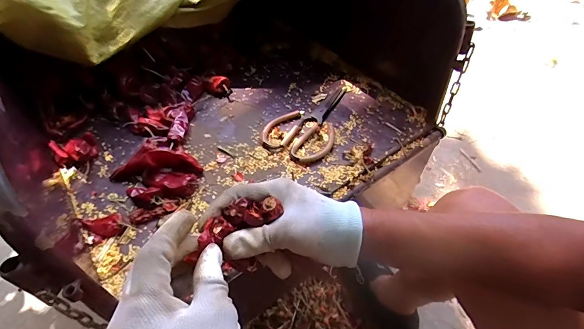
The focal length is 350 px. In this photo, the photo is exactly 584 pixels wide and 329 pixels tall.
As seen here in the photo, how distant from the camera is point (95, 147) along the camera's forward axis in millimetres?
569

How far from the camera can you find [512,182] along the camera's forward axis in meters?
0.962

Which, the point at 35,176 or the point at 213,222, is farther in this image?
the point at 35,176

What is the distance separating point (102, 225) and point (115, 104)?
26.9 cm

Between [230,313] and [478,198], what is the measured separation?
29.2cm

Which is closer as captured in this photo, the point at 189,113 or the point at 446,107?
the point at 446,107

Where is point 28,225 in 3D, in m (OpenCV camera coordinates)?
(-0.199, 0.046, 0.263)

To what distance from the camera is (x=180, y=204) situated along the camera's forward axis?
1.618 ft

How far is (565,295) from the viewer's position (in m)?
0.303

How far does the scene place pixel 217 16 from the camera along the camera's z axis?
0.633 m

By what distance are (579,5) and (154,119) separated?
1.733 m

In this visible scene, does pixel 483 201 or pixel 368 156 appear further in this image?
pixel 368 156

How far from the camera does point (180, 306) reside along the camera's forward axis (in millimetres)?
222

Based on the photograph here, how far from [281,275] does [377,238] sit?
0.093 meters

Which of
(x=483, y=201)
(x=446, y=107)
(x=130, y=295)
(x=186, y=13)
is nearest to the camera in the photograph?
(x=130, y=295)

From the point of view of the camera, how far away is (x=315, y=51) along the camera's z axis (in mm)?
704

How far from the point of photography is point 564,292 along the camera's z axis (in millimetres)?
301

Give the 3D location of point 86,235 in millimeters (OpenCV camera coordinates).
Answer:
(-273, 94, 463)

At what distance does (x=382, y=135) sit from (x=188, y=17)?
393 millimetres

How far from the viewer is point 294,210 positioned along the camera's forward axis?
0.299 meters

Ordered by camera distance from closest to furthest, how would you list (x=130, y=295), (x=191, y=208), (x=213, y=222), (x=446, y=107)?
(x=130, y=295), (x=213, y=222), (x=191, y=208), (x=446, y=107)

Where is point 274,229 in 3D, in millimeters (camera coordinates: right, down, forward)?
(-14, 55, 293)
